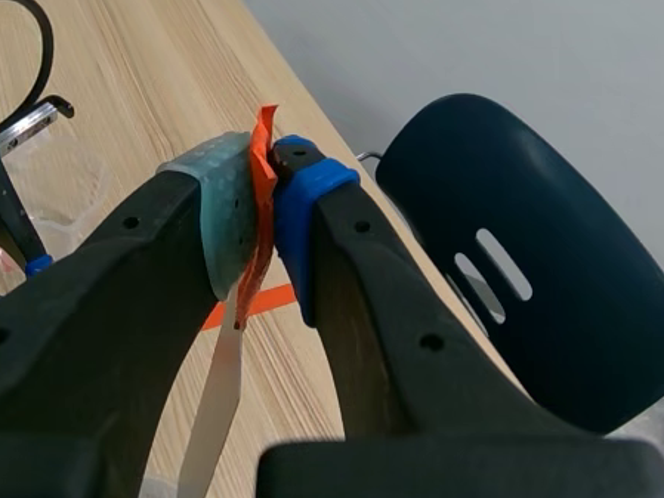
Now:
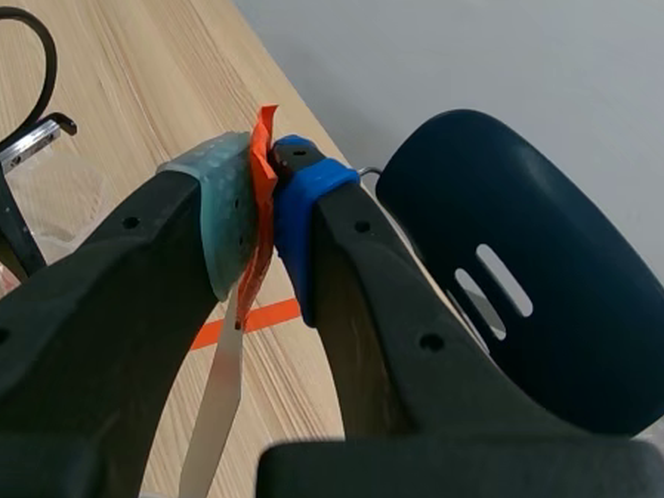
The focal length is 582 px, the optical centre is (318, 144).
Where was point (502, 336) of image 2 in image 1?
[501, 320]
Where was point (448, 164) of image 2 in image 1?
[449, 149]
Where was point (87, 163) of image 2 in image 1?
[86, 147]
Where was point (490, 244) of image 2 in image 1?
[489, 228]
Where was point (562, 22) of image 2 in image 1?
[564, 6]
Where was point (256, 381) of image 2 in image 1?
[256, 365]
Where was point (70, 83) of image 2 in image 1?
[68, 66]
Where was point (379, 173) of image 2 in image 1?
[379, 158]
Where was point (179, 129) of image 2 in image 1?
[179, 114]
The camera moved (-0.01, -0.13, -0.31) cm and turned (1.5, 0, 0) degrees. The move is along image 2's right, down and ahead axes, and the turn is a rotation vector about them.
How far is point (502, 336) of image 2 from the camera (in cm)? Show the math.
Match in image 1: (501, 320)
Lens distortion: small
With the camera's turn undone = (501, 320) rotated by (-1.5, 0, 0) degrees = (503, 337)
Shift in x = 503 − 502 = 1 px, too small to triangulate
Depth ≈ 77.1 cm
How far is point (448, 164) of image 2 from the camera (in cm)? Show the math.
Match in image 1: (449, 149)
Lens distortion: small
With the camera's turn undone = (449, 149) rotated by (-1.5, 0, 0) degrees = (449, 164)
Shift in x = 449 − 448 = 1 px, too small to triangulate
Depth ≈ 80.0 cm
